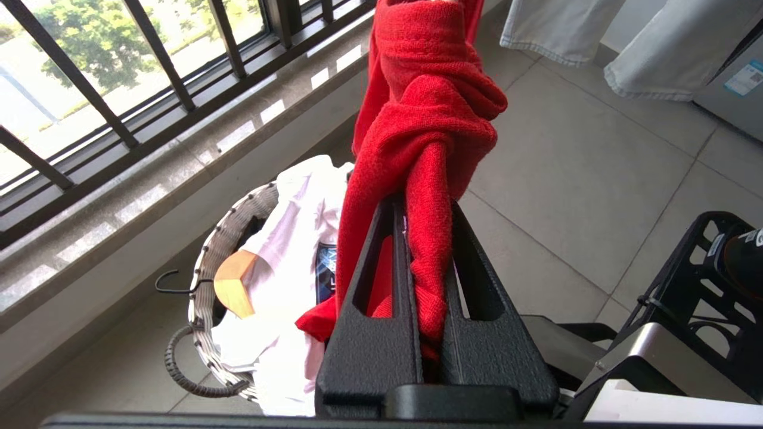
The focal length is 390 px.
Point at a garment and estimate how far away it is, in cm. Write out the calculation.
Pixel: (266, 349)
Opposite edges: (258, 401), (294, 166)
Size in the image = sqrt((294 - 258)^2 + (401 - 166)^2) = 238 px
Actual size ≈ 38.4 cm
Depth = focal length * actual size / size in the image = 390 * 38.4 / 238 = 62.9 cm
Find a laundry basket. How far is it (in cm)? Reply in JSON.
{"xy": [253, 207], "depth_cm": 70.5}
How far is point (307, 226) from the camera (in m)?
0.664
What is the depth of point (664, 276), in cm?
50.7
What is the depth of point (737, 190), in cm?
117.6
